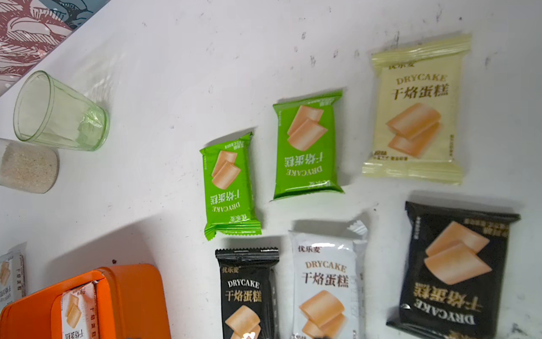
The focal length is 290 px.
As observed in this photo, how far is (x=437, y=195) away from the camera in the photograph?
204mm

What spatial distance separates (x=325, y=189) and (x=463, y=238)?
0.262ft

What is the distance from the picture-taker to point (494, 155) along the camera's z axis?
0.656 ft

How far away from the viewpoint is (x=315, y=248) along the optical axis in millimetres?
207

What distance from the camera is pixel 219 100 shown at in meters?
0.280

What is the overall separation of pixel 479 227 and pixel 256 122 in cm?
16.7

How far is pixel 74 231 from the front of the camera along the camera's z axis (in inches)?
12.56

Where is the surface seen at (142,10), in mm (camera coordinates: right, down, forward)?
(-164, -186, 350)

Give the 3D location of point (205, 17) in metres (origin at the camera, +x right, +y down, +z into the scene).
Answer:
(-0.073, -0.152, 0.310)

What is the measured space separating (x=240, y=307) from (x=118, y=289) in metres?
0.101

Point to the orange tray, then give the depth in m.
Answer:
[150, 312], 0.232 m

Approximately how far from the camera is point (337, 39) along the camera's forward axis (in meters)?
0.252

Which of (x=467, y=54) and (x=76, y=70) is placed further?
(x=76, y=70)

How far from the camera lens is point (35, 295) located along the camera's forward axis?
9.87 inches

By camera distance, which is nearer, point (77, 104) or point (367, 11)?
point (367, 11)

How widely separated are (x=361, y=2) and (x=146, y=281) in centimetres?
28.6

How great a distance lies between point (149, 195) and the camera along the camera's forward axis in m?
0.287

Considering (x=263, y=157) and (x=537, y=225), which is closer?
(x=537, y=225)
